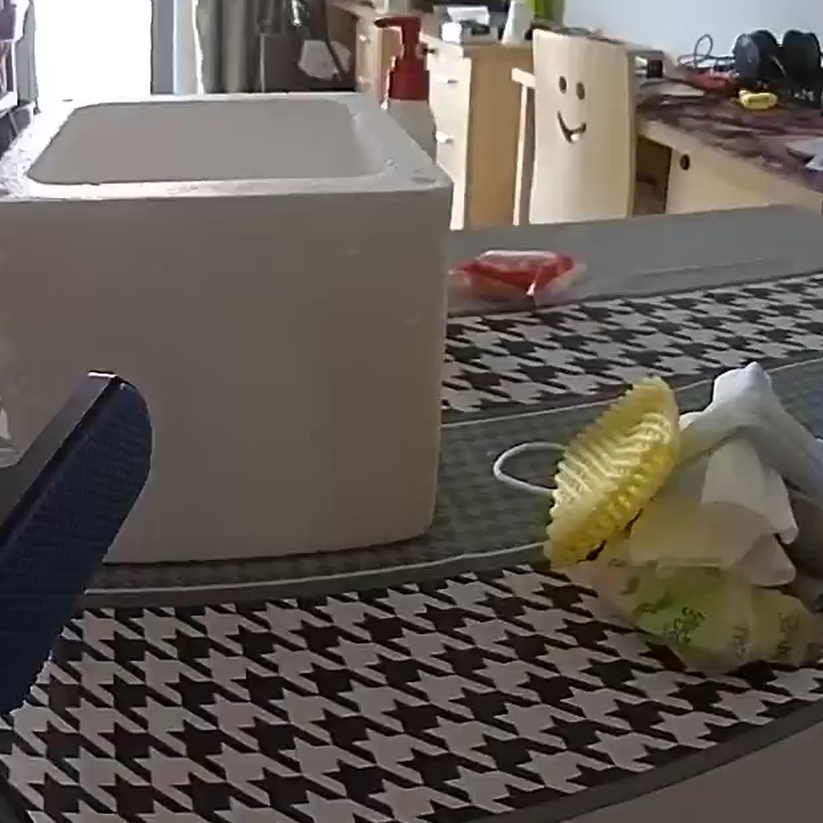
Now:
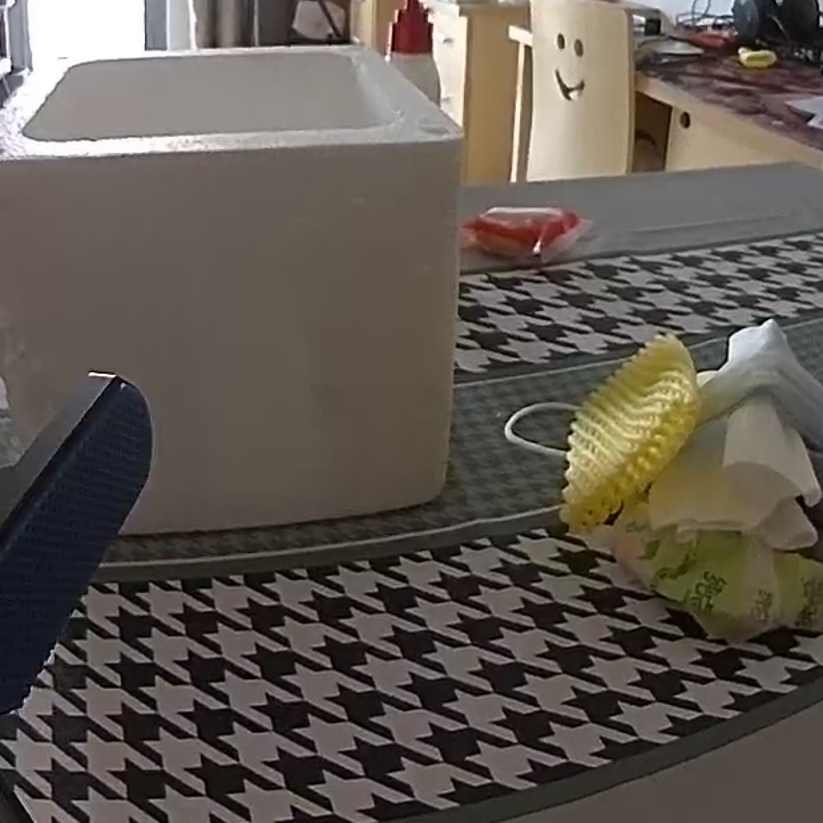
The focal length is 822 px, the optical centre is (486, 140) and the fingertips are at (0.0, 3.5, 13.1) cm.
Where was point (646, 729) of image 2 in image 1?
[622, 757]
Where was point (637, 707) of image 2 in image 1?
[614, 737]
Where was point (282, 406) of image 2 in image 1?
[273, 442]
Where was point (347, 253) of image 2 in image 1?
[335, 297]
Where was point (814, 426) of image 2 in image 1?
[796, 464]
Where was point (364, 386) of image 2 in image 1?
[352, 424]
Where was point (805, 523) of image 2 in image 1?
[783, 560]
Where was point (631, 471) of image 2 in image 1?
[611, 509]
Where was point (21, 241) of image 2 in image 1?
[26, 281]
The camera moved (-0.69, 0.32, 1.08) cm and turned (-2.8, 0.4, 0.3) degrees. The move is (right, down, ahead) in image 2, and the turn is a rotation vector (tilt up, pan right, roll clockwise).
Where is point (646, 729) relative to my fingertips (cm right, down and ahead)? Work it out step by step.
Match in image 1: (622, 757)
Lens distortion: too large to triangulate
Depth by eye ≈ 21.0 cm
Right of the camera ≈ 5.1 cm
Down from the camera ≈ 18.9 cm
From the fingertips = (right, down, depth) - fingertips = (5.1, 18.9, 21.0) - (0.0, 3.5, 13.1) = (5.1, 15.4, 7.9) cm
If I closed now, would that point be between the fingertips? no
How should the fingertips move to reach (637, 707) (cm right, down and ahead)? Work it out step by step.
Match in image 1: (614, 737)
Lens distortion: too large to triangulate
Depth by eye ≈ 21.9 cm
Right of the camera ≈ 4.9 cm
Down from the camera ≈ 18.6 cm
From the fingertips = (right, down, depth) - fingertips = (4.9, 18.6, 21.9) - (0.0, 3.5, 13.1) = (4.9, 15.1, 8.8) cm
If I closed now, would that point be between the fingertips? no
